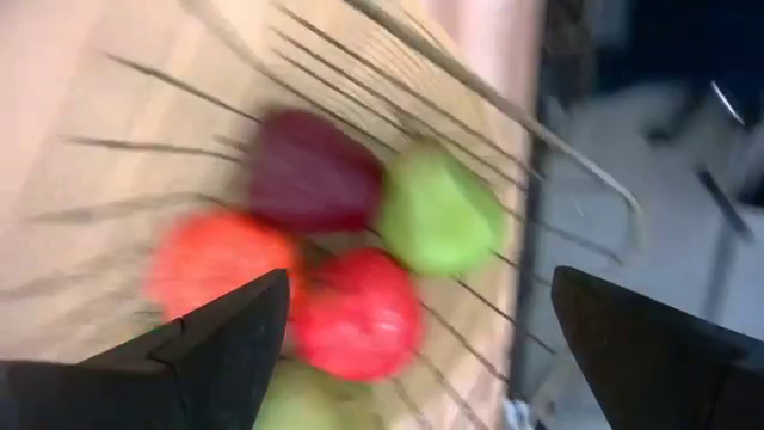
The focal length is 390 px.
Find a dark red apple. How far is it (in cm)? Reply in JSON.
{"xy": [314, 173], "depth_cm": 20.4}
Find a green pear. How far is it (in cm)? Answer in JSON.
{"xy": [439, 217], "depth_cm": 21.2}
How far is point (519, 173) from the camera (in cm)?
29.8
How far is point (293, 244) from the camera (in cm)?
21.7
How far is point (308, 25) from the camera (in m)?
0.239
